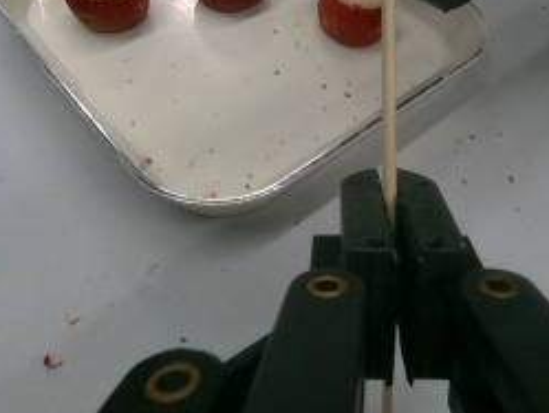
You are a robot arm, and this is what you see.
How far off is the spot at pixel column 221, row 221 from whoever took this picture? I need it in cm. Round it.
15 cm.
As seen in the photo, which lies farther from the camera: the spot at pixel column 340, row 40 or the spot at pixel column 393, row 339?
The spot at pixel column 340, row 40.
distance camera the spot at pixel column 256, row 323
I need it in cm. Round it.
13 cm.
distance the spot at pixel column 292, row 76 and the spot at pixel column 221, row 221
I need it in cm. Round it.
7 cm.
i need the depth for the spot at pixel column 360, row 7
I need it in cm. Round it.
17 cm.
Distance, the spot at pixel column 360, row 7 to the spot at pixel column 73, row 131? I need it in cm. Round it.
11 cm.
